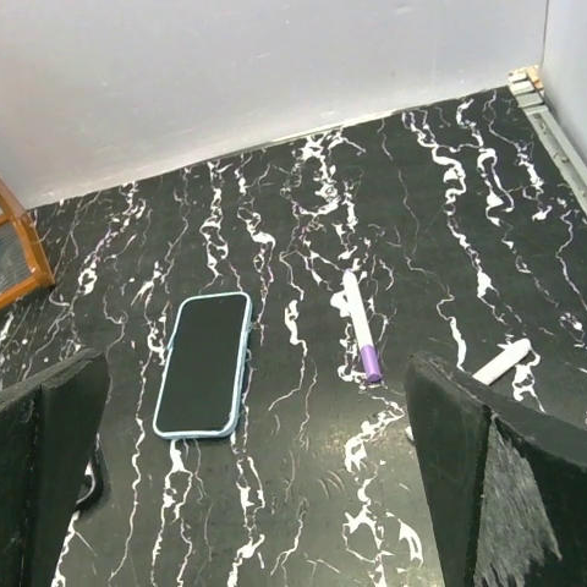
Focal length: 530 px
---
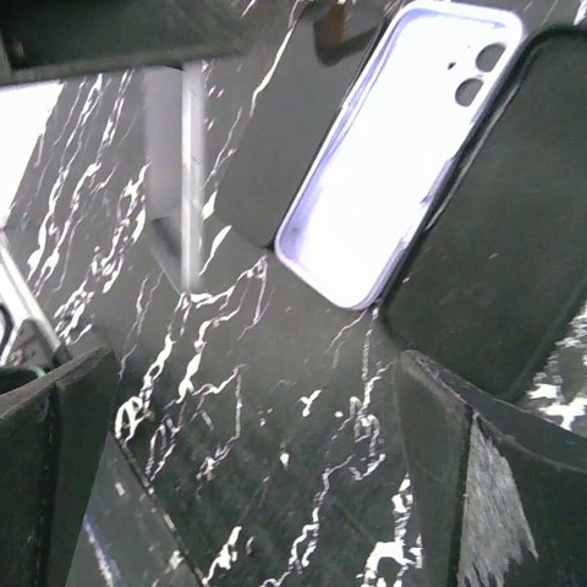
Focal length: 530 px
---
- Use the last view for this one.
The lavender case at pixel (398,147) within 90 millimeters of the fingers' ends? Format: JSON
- {"value": false}
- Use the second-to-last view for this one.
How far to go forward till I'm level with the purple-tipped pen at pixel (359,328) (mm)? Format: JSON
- {"value_mm": 202}
